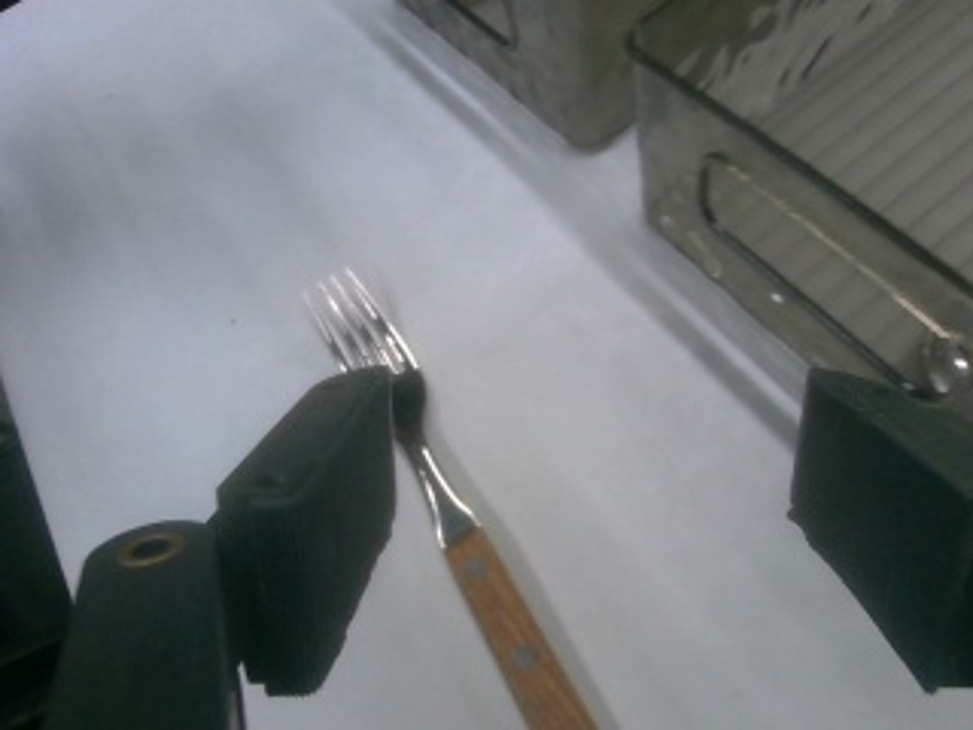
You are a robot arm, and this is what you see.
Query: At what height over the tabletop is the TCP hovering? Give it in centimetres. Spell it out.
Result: Ten centimetres
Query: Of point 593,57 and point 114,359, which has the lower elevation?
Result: Point 114,359
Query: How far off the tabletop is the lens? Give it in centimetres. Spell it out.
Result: Twenty centimetres
